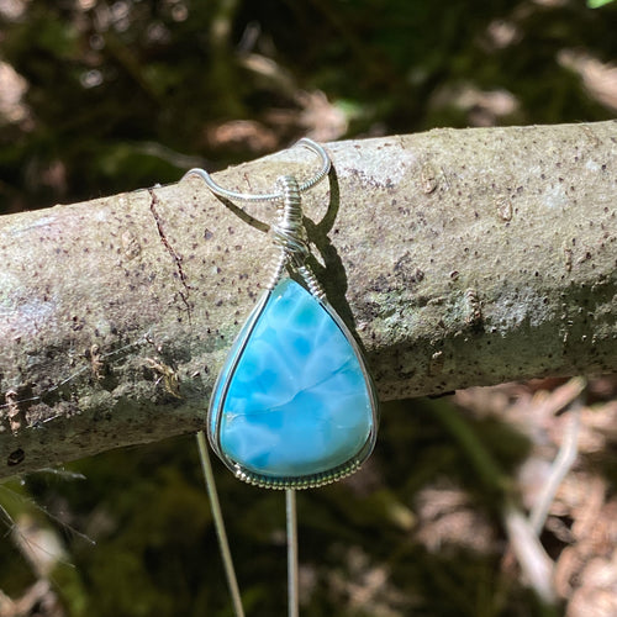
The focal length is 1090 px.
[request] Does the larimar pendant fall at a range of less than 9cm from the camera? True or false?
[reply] False.
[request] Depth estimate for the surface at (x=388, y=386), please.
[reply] ~15.2cm.
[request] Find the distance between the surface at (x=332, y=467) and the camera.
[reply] ~15.2cm.
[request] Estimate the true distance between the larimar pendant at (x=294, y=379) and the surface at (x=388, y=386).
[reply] ~1.4cm.
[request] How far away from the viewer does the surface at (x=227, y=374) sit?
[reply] ~14.4cm.
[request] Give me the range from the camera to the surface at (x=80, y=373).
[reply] ~14.0cm.
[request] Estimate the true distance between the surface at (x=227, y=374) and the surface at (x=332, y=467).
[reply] ~2.1cm.
